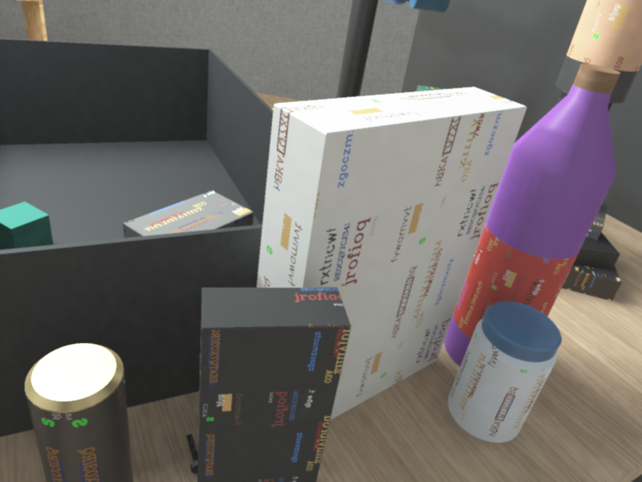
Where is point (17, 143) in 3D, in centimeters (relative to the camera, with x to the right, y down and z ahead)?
(-50.2, -16.1, 84.1)

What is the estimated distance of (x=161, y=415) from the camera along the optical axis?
0.440 metres

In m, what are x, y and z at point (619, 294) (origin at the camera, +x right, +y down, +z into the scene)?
(0.421, 0.075, 0.716)

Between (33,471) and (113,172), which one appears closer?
(33,471)

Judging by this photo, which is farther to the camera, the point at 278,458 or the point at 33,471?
the point at 33,471

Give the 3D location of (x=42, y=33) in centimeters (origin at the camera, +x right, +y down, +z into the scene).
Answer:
(-106.6, -79.5, 195.2)

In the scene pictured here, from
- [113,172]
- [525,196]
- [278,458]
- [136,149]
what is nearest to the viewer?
[278,458]

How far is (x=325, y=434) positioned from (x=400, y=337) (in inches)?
5.90

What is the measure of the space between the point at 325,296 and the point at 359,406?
0.211 m

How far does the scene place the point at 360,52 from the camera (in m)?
0.845

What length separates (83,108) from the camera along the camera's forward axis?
85.5cm

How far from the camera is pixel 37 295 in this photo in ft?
1.153

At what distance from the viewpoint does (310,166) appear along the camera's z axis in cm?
30.2

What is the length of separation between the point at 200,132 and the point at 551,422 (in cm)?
75.2

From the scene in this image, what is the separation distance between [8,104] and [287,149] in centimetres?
70.0

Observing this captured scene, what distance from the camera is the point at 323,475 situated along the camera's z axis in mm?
413

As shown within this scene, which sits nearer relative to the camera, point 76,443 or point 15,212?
point 76,443

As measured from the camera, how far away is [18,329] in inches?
14.16

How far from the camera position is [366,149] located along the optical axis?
0.311 m

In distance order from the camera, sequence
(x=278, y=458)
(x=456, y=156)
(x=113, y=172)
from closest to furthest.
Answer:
1. (x=278, y=458)
2. (x=456, y=156)
3. (x=113, y=172)

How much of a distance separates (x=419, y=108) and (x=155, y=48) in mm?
647

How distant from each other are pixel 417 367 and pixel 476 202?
191 mm

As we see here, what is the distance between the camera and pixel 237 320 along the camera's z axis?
281 mm
